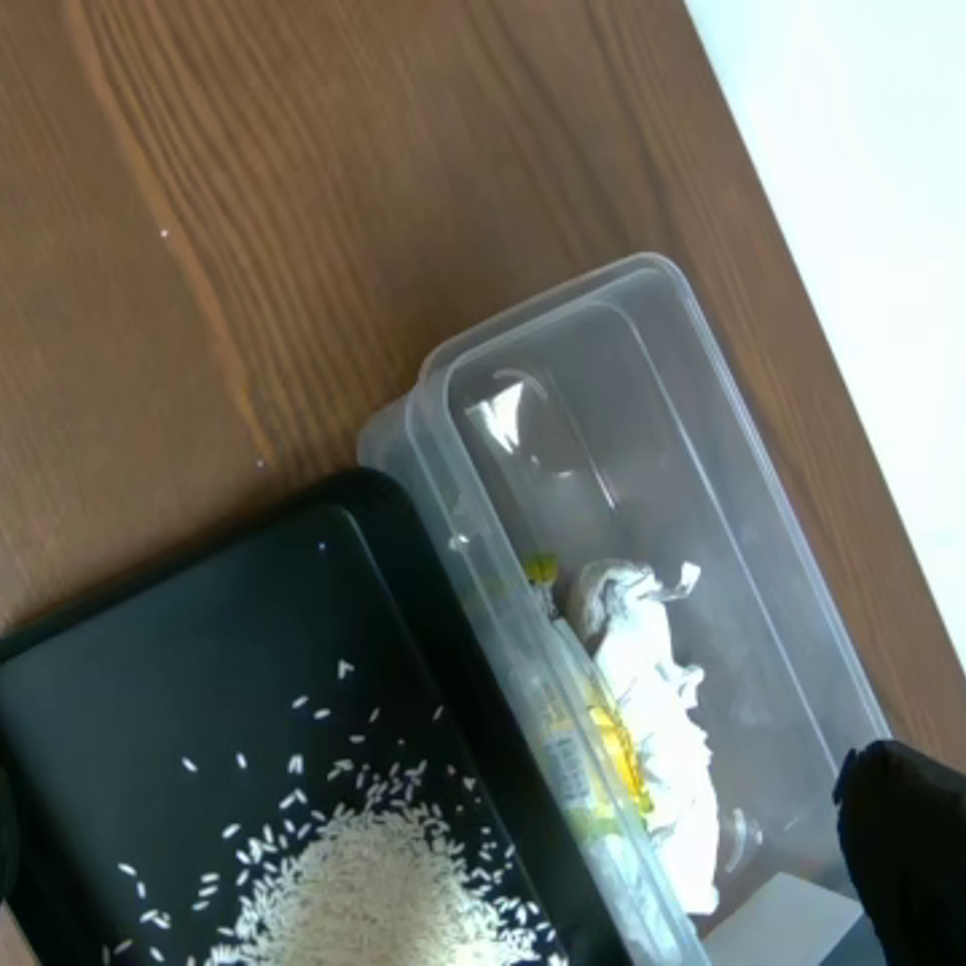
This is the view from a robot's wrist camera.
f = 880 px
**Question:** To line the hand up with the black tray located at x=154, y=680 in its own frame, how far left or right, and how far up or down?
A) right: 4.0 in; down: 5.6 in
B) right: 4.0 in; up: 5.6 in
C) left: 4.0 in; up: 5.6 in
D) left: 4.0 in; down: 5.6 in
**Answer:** D

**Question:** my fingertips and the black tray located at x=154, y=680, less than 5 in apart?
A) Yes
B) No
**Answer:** B

